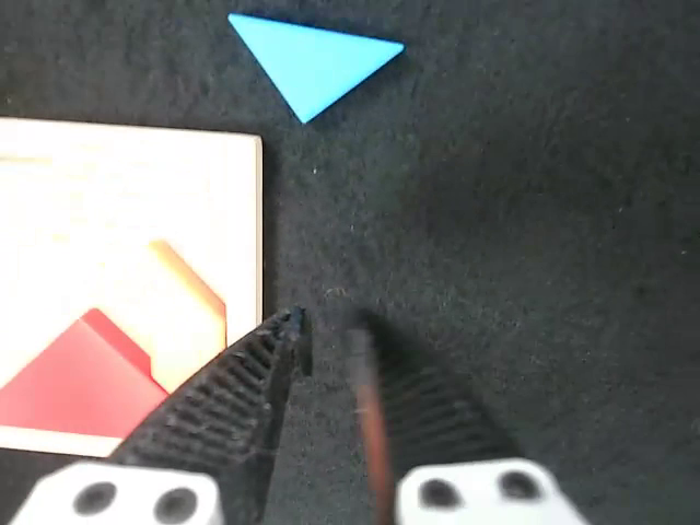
Find the depth of the point at (290, 279). Answer: 0.166 m
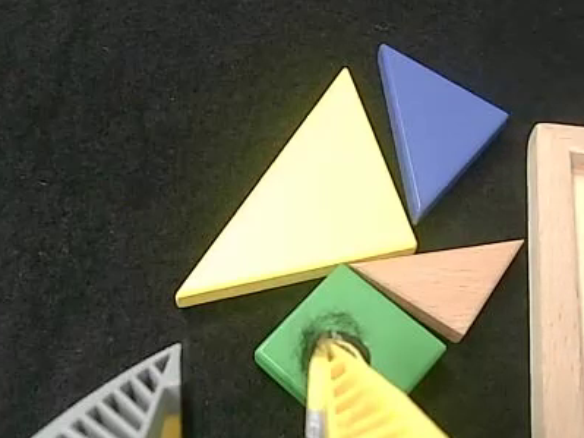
Find the depth of the green square near (385, 330). Answer: 0.171 m
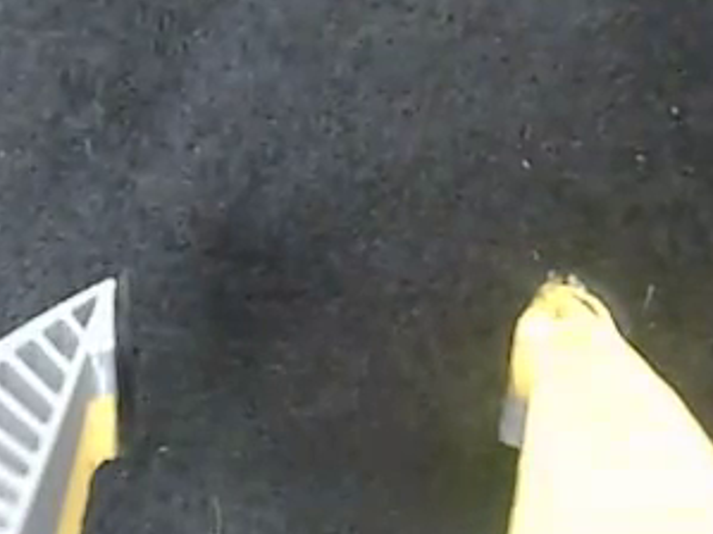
Find the depth of the point at (382, 408). Answer: 0.146 m
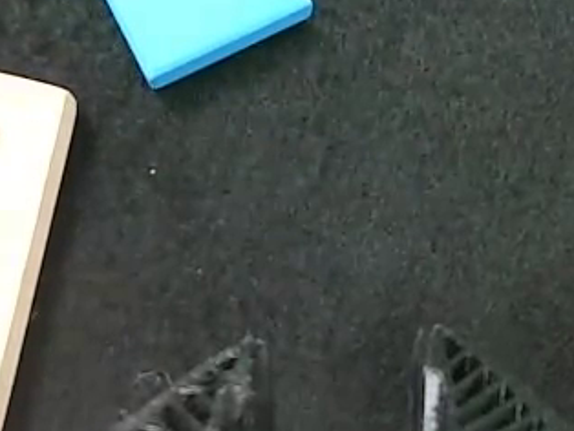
Find the depth of the blue triangle near (185, 8). Answer: 0.157 m
